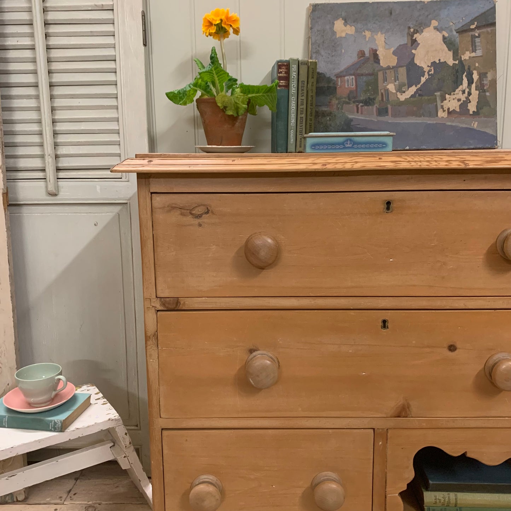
Find the distance between the blue tin box @ (349, 142) and the green cloth book @ (292, 106). I need it in m. Reply in plain English.
=> roughly 0.24 m
Let's figure out how wide the terracotta flower pot is. I need it in m. Reply in plain English.
=> It measures about 0.10 m.
Guess the length of the green cloth book @ (292, 106). I need it in m. Reply in plain English.
=> Approximately 0.19 m.
If I'm looking through this camera, how far away is the blue tin box in m? Reply in plain English.
=> 1.15 m from the camera.
The length of the blue tin box is what in m? Reply in plain English.
=> 0.15 m end to end.
